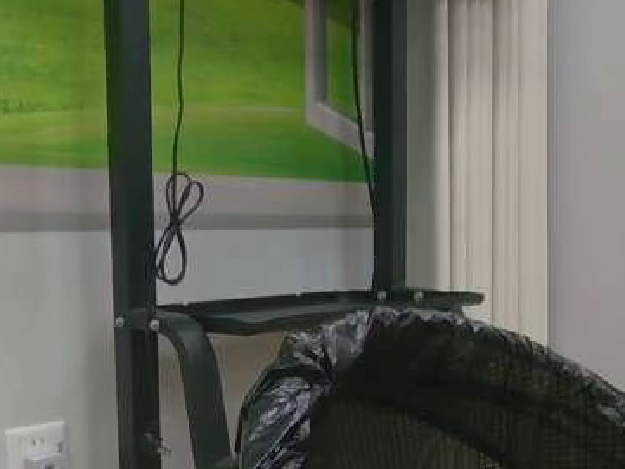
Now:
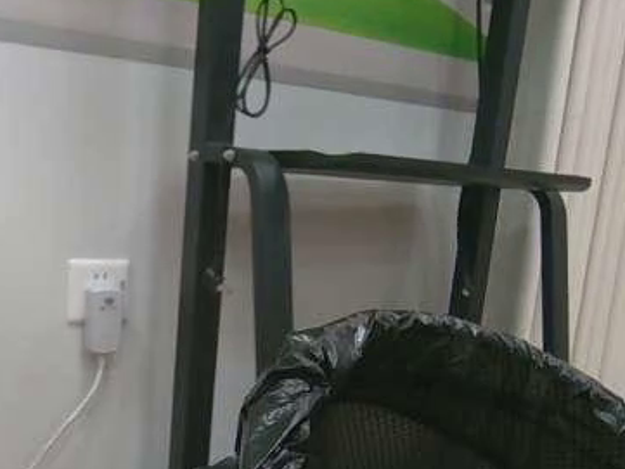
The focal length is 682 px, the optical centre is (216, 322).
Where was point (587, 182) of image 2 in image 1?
[480, 297]
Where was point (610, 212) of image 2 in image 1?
[503, 304]
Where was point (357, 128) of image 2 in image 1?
[267, 260]
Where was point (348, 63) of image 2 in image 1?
[252, 202]
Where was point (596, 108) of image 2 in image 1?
[477, 216]
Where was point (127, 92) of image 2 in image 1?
[46, 262]
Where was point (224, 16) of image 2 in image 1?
[134, 193]
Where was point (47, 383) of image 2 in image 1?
out of view
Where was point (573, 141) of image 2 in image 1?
[462, 248]
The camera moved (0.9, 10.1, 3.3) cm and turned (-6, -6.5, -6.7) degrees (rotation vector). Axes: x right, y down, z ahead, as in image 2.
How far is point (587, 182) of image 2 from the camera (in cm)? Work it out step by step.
Same point in image 1: (480, 297)
Lens distortion: small
With the camera's turn undone = (480, 297) rotated by (6, 6.5, 6.7) degrees = (581, 260)
Disparity in y = 260 - 182 = 78 px
Pixels from centre = 260 - 322 = -62 px
Depth = (focal length * move down - pixels from centre * move ahead) / disparity = (682 * 10.1 - (-62) * 3.3) / 78 = (6888.2 - (-204.6)) / 78 = 7092.8 / 78 = 90.9 cm
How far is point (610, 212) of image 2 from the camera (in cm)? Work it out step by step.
Same point in image 1: (503, 304)
Lens distortion: small
With the camera's turn undone = (503, 304) rotated by (6, 6.5, 6.7) degrees = (605, 270)
Disparity in y = 270 - 212 = 58 px
Pixels from centre = 270 - 322 = -52 px
Depth = (focal length * move down - pixels from centre * move ahead) / disparity = (682 * 10.1 - (-52) * 3.3) / 58 = (6888.2 - (-171.6)) / 58 = 7059.8 / 58 = 121.7 cm
